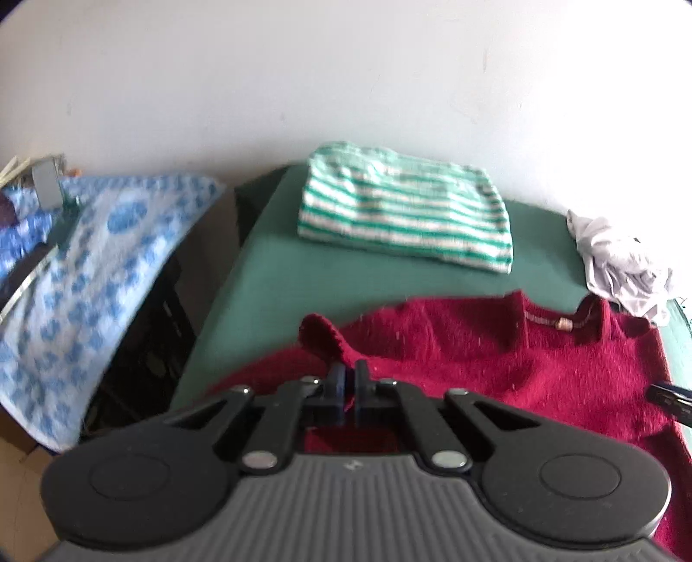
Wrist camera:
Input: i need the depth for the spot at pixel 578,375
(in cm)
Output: 26.5 cm
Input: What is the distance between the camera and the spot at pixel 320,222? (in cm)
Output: 34.0 cm
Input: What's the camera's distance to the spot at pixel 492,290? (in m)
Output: 0.351 m
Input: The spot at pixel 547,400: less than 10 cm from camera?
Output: no
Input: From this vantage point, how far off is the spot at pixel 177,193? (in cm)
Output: 42.7 cm
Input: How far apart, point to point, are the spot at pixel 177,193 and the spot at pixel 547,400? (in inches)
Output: 21.3 in
